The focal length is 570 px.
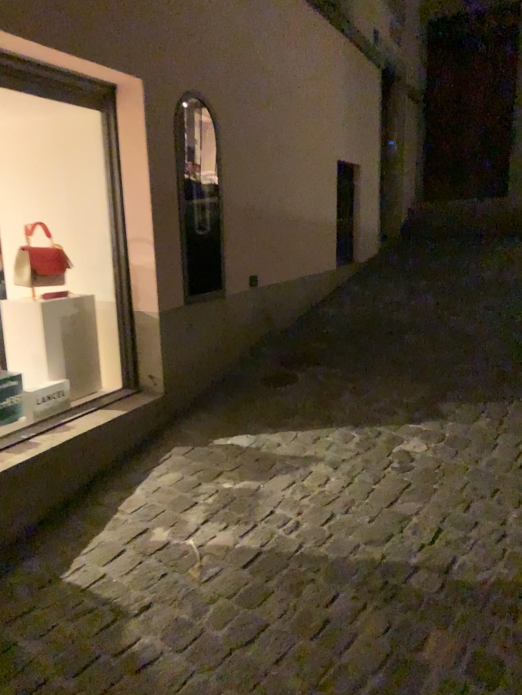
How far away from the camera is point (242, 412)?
9.55ft

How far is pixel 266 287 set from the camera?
4020mm

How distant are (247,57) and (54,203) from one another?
1.52m

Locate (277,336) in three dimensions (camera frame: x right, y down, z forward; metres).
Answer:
(0.12, -0.02, 4.00)

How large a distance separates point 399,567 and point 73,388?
1748mm

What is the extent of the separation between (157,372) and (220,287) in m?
0.76

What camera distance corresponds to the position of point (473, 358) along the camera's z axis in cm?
327

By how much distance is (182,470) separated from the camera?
2430mm

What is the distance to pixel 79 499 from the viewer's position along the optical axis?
2266mm

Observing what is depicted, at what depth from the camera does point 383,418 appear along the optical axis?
272 centimetres

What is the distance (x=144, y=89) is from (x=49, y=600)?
213 centimetres

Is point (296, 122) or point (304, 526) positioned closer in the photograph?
point (304, 526)

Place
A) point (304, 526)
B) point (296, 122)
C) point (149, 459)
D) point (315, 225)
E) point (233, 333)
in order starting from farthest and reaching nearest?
point (315, 225), point (296, 122), point (233, 333), point (149, 459), point (304, 526)

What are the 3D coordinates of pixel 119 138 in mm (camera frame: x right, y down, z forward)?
(-646, -929, 2639)

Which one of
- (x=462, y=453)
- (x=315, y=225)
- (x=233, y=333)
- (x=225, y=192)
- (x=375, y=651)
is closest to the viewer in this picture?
(x=375, y=651)

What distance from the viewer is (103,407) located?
2.69 meters

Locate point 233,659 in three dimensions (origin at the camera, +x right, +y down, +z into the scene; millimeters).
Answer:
(-68, 835, 1494)

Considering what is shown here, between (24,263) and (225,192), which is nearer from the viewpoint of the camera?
(24,263)

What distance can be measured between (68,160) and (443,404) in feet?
7.30

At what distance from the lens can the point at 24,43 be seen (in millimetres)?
2092

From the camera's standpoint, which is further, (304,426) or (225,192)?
(225,192)

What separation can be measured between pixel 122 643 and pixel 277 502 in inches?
30.0

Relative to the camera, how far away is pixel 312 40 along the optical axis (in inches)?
178
